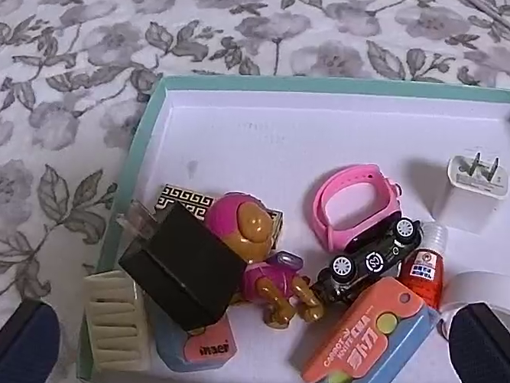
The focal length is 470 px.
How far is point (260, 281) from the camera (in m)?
0.238
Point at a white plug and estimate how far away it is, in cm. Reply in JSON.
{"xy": [475, 190], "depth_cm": 25.3}
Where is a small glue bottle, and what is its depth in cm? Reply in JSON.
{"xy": [426, 266], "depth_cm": 24.9}
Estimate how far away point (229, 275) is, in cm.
22.7
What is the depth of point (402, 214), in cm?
29.5
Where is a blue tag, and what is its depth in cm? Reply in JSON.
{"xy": [200, 347], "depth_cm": 22.6}
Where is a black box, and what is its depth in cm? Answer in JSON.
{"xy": [185, 274], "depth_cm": 21.0}
